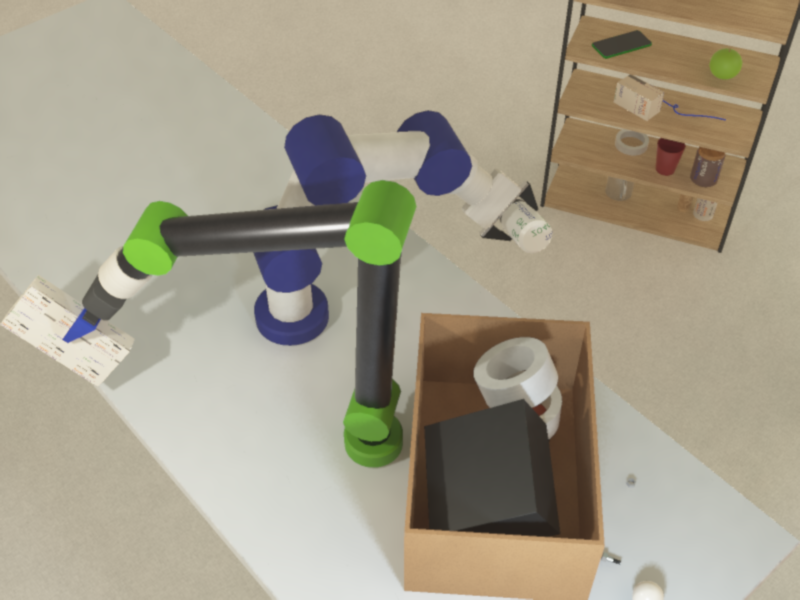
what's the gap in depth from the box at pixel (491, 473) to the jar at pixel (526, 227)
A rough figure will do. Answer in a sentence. I'd say 0.4 m.
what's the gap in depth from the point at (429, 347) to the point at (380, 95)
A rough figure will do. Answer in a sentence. I'd say 2.0 m.
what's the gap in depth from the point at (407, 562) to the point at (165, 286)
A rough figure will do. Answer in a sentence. I'd say 0.5 m.
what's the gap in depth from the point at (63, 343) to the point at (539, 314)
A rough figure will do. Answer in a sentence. I'd say 1.4 m.
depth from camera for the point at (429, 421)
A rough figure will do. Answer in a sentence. It's roughly 1.7 m from the lens.
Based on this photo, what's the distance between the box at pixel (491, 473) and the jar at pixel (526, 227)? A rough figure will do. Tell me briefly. About 0.5 m apart.
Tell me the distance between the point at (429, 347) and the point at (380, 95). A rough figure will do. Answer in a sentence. The distance is about 2.1 m.
